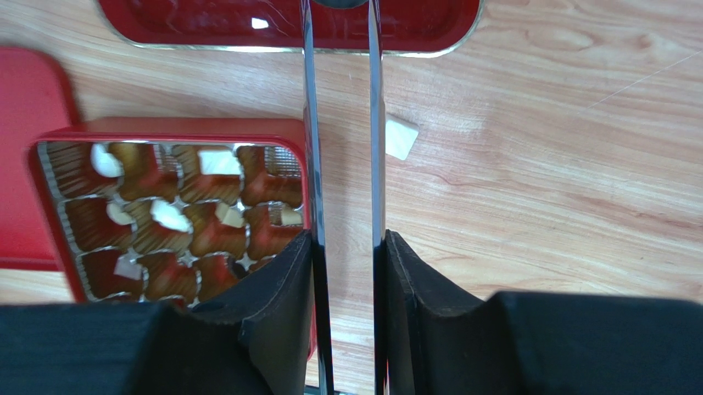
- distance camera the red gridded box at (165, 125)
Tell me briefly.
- Somewhere near 9.5 inches.
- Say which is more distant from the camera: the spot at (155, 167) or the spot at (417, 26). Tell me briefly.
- I think the spot at (155, 167).
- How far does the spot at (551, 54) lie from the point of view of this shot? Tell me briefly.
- Somewhere near 9.2 inches.
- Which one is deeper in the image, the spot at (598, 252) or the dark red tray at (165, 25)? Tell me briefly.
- The spot at (598, 252) is deeper.
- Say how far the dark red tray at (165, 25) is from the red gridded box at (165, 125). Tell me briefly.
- It comes to 2.6 inches.
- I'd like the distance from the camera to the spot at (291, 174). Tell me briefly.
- Approximately 10.4 inches.
